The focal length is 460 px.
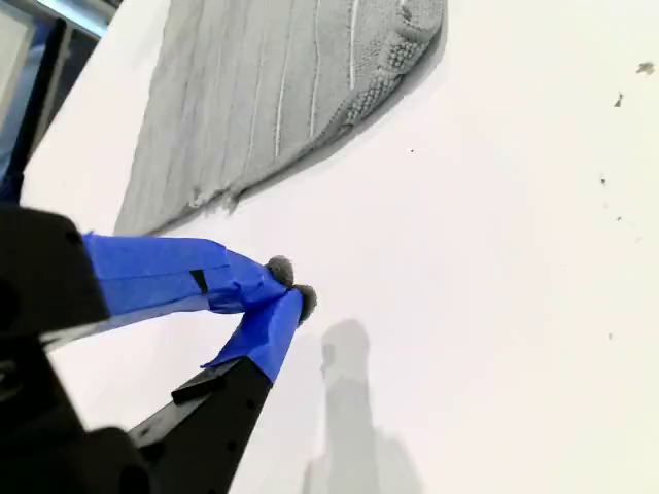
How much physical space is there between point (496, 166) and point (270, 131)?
0.419 feet

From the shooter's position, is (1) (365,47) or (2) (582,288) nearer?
(2) (582,288)

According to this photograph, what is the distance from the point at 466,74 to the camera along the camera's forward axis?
0.161 m

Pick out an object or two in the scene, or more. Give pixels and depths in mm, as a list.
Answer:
- towel (279, 93): 238 mm

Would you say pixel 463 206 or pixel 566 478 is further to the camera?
pixel 463 206

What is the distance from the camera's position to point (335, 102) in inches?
7.68

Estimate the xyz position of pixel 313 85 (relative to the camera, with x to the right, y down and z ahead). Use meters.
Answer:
(-0.009, -0.074, 0.214)

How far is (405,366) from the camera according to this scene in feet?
0.474

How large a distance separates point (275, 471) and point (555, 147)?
0.144 metres

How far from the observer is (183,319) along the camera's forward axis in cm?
24.9

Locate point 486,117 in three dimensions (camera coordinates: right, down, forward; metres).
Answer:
(0.049, -0.041, 0.150)

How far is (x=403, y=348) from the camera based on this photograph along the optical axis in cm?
14.7

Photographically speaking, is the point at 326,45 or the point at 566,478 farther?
the point at 326,45

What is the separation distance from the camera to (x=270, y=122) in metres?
0.237

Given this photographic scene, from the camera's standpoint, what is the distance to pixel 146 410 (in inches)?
9.90

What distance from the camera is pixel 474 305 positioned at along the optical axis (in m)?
0.134

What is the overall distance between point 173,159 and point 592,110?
0.271m

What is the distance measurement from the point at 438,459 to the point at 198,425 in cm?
7.4
